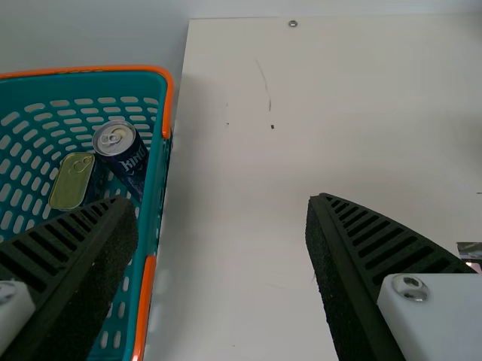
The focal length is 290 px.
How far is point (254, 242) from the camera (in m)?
0.315
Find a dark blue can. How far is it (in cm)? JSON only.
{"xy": [117, 143], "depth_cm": 36.3}
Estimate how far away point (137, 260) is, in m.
0.242
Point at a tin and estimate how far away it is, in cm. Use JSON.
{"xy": [80, 176], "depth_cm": 46.6}
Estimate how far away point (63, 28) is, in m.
0.502
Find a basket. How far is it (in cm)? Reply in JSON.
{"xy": [53, 109], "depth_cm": 42.9}
